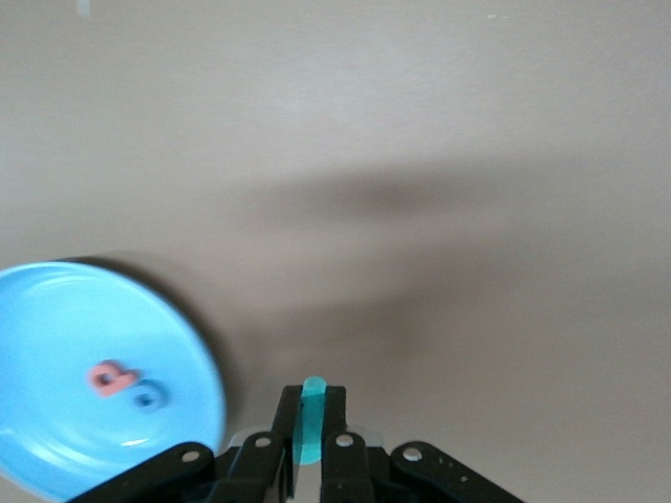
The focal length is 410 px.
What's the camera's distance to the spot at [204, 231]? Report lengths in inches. about 10.5 inches
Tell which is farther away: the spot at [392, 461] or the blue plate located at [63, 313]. the blue plate located at [63, 313]
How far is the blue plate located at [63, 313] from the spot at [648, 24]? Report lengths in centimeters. about 40.2 centimeters
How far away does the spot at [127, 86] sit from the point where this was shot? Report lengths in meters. about 0.246 meters
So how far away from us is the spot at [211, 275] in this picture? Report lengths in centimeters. about 27.5 centimeters
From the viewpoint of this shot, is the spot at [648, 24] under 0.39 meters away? yep
